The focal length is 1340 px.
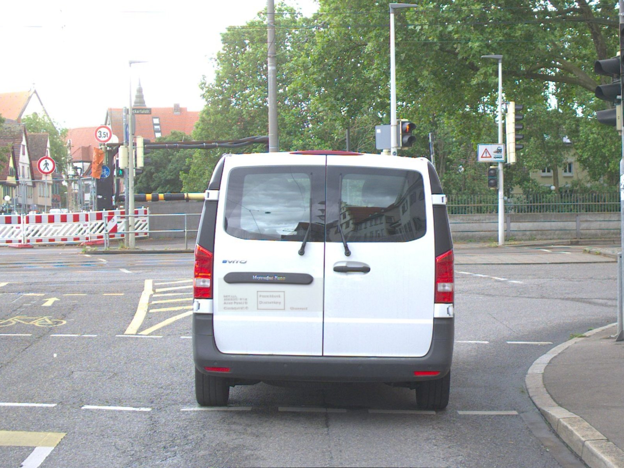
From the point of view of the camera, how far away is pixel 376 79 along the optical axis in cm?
4489

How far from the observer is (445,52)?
134 ft

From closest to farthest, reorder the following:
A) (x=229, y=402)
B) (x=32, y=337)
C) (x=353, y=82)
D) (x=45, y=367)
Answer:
(x=229, y=402) < (x=45, y=367) < (x=32, y=337) < (x=353, y=82)

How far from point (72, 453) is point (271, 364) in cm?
143

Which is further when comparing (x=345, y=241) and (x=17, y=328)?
(x=17, y=328)

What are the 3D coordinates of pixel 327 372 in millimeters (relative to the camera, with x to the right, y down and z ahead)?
(98, 897, 8712)

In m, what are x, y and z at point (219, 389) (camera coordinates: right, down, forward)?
(-0.64, 1.06, 9.19)

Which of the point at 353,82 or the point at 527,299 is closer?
the point at 527,299

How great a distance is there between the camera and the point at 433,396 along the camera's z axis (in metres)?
9.06

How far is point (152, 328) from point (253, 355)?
6625 mm

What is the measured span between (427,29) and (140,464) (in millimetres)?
31523

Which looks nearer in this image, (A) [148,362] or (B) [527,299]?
(A) [148,362]

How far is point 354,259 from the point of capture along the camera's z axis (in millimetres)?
8782

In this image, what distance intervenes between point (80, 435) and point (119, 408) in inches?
41.6

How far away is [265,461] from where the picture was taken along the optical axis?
25.7 feet

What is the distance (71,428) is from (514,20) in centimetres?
3101

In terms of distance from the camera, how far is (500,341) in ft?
48.4

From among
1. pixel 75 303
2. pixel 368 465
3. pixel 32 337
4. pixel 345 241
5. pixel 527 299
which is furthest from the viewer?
pixel 527 299

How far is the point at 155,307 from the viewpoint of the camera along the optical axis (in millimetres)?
17884

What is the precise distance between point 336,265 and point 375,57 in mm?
38086

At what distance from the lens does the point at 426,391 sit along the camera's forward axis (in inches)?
375

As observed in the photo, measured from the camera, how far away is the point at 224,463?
7969mm

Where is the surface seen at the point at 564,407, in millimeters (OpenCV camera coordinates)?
(1872, 1277, 9886)
